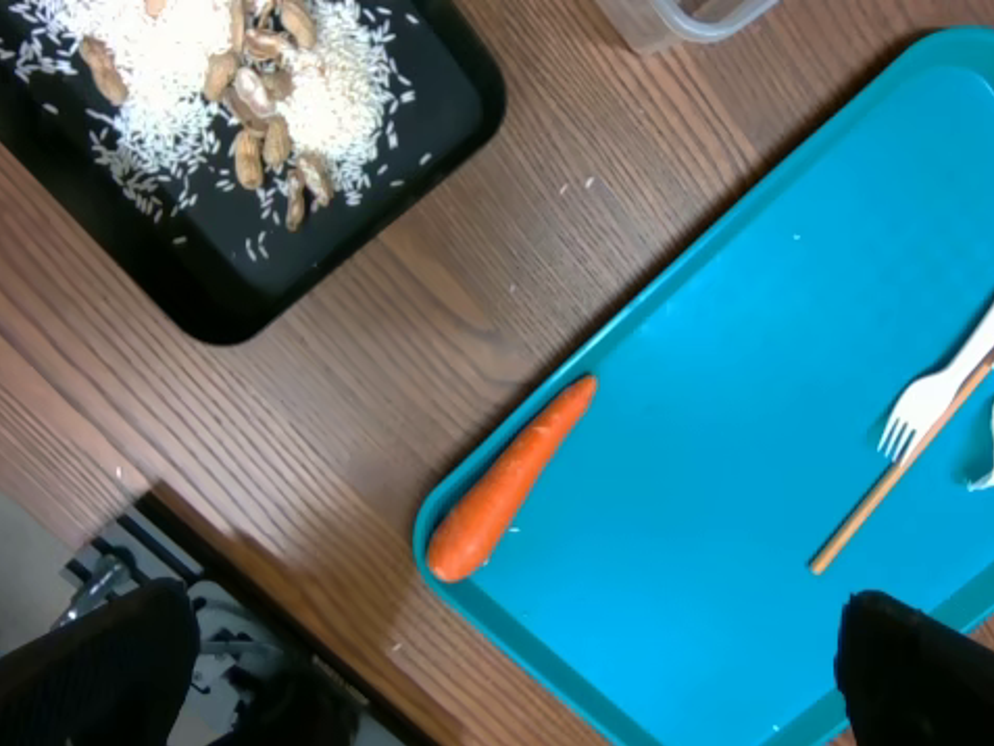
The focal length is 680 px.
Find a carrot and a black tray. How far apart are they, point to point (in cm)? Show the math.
Carrot: at (478, 521), depth ≈ 35.9 cm
Black tray: at (217, 288), depth ≈ 34.2 cm
Gap in the image plane ≈ 17.9 cm
Depth gap = 35.9 − 34.2 = 1.7 cm
Distance = √(gap in the image plane² + depth gap²) = √(17.9² + 1.7²) = 18.0 cm
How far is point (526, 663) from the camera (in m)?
0.400
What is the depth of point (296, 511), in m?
0.377
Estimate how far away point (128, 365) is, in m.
0.349
